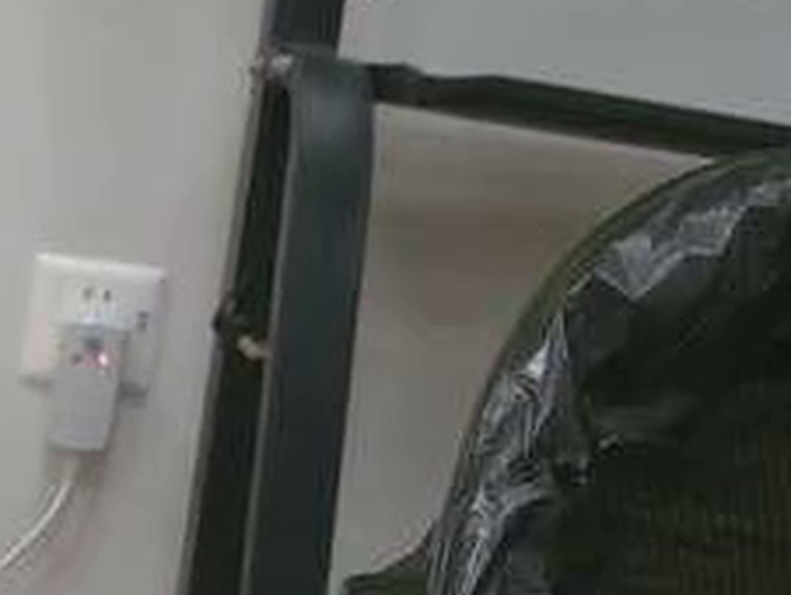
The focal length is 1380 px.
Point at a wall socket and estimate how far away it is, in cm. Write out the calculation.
Position in the image: (71, 288)
Edges: (29, 313), (157, 330)
Span in pixels = √((157 − 29)² + (330 − 313)²) = 129 px
Real span ≈ 8.5 cm
Distance = focal length × real span ÷ span in pixels = 1380 × 8.5 ÷ 129 = 90.9 cm
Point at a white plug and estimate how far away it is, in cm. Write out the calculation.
Position in the image: (85, 365)
Edges: (75, 449), (96, 324)
Span in pixels = √((96 − 75)² + (449 − 324)²) = 127 px
Real span ≈ 8.3 cm
Distance = focal length × real span ÷ span in pixels = 1380 × 8.3 ÷ 127 = 90.2 cm
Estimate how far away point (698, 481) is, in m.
0.283
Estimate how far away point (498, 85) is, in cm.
63.8
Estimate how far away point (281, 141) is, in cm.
78.4
